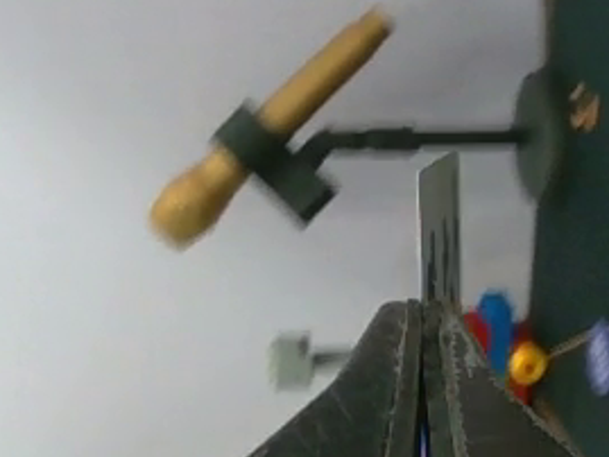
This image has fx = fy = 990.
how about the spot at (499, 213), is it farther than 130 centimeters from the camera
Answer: nope
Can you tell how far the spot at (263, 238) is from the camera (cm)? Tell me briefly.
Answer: The range from the camera to the spot at (263, 238) is 87 centimeters.
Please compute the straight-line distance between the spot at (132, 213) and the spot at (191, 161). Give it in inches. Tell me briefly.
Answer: Taking depth into account, the spot at (132, 213) and the spot at (191, 161) are 3 inches apart.
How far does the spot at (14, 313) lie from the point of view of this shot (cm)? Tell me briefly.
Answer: The spot at (14, 313) is at a depth of 87 centimeters.
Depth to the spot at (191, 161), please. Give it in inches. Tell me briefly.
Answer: The depth of the spot at (191, 161) is 33 inches.
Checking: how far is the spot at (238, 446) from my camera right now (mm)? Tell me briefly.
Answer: The spot at (238, 446) appears at a camera distance of 939 millimeters.
